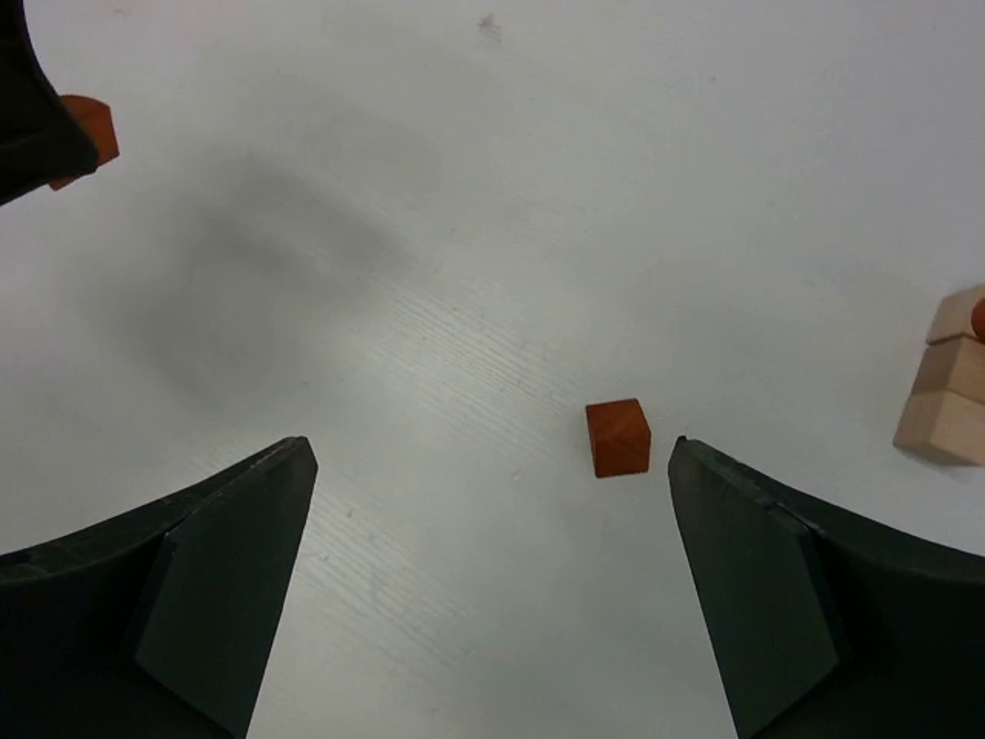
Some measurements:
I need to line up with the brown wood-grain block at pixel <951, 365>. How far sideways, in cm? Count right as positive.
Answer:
23.8
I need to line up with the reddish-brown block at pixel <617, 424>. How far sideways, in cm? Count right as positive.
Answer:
6.8
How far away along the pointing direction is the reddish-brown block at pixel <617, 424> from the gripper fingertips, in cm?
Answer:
10.6
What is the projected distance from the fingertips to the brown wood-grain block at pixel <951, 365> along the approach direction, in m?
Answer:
0.122
